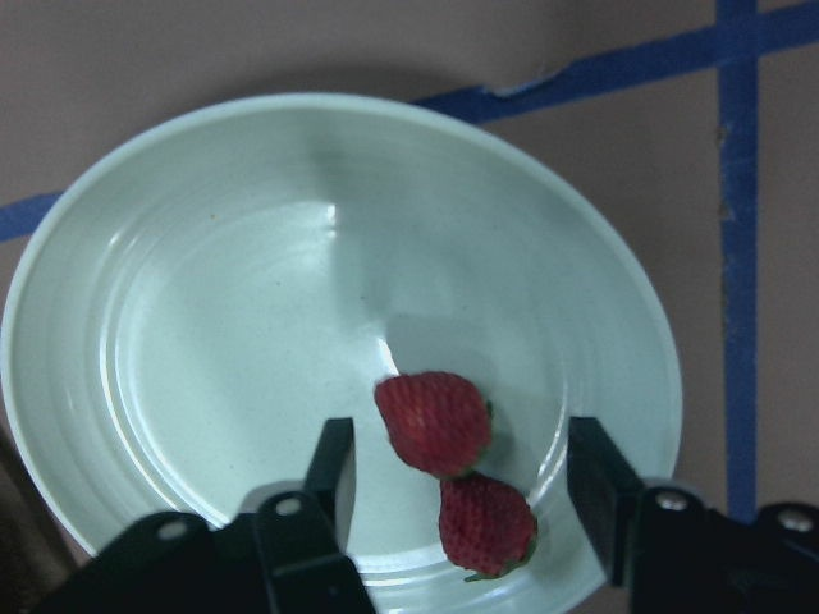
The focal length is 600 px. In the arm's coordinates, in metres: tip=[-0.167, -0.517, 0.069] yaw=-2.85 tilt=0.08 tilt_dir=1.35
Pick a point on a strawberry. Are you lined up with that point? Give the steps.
Strawberry: pixel (437, 416)
Where the gripper would land: (461, 388)
Gap right in the image ≈ -0.007 m
Gap up in the image ≈ -0.007 m
Image right, in the arm's axes = (cos(yaw), sin(yaw)) = (cos(-2.85), sin(-2.85)) = (-0.958, -0.287)
Image up, in the arm's axes = (-sin(yaw), cos(yaw)) = (0.287, -0.958)
Move = gap right × image right + gap up × image up = -0.007 × (-0.958, -0.287) + (-0.007) × (0.287, -0.958) = (0.005, 0.009) m
Goal = tip + move = (-0.167, -0.517) + (0.005, 0.009) = (-0.162, -0.508) m
Distance to move = √(0.005² + 0.009²) = 0.010 m
Lined up (within 0.02 m)? 0.010 < 0.02, so yes
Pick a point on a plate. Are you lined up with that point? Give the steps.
Plate: pixel (271, 255)
Where the gripper would land: (461, 388)
Gap right in the image ≈ -0.062 m
Gap up in the image ≈ 0.044 m
Image right, in the arm's axes = (cos(yaw), sin(yaw)) = (cos(-2.85), sin(-2.85)) = (-0.958, -0.287)
Image up, in the arm's axes = (-sin(yaw), cos(yaw)) = (0.287, -0.958)
Move = gap right × image right + gap up × image up = -0.062 × (-0.958, -0.287) + 0.044 × (0.287, -0.958) = (0.072, -0.024) m
Goal = tip + move = (-0.167, -0.517) + (0.072, -0.024) = (-0.095, -0.541) m
Distance to move = √(0.072² + (-0.024)²) = 0.076 m
Lined up (within 0.02 m)? 0.076 ≥ 0.02, so no
